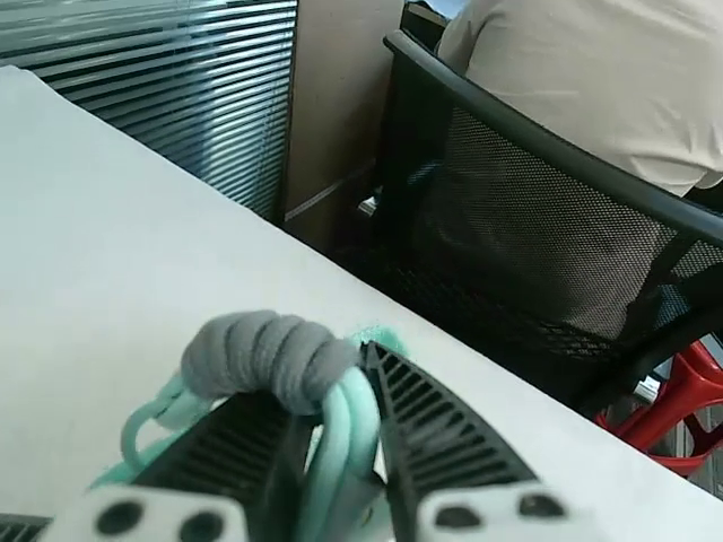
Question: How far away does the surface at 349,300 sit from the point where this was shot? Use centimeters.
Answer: 50.6

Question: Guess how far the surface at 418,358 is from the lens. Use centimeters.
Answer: 47.6

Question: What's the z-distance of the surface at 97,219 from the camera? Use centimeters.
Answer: 49.3

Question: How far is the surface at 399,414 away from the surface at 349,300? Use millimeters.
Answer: 400

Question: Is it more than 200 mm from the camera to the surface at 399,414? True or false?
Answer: False

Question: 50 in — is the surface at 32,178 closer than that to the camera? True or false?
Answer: True

